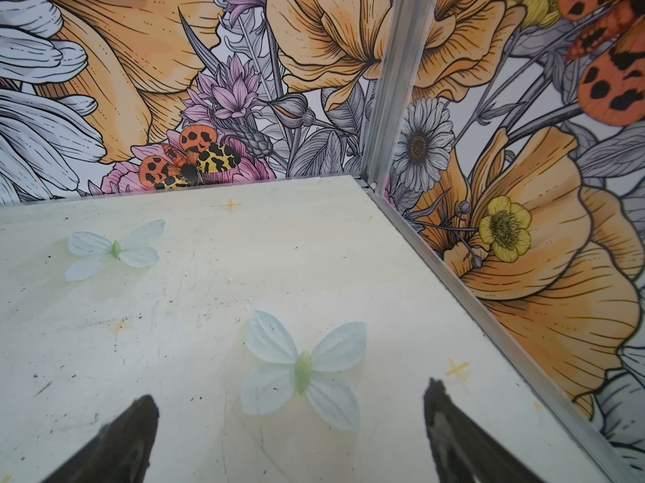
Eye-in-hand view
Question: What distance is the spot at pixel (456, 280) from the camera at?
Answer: The spot at pixel (456, 280) lies at roughly 36 centimetres from the camera.

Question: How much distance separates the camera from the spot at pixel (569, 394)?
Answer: From where the picture was taken, the spot at pixel (569, 394) is about 27 centimetres away.

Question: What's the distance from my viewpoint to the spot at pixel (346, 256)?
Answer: The distance between the lens and the spot at pixel (346, 256) is 31 centimetres.

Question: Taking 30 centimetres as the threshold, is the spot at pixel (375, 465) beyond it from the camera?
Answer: no

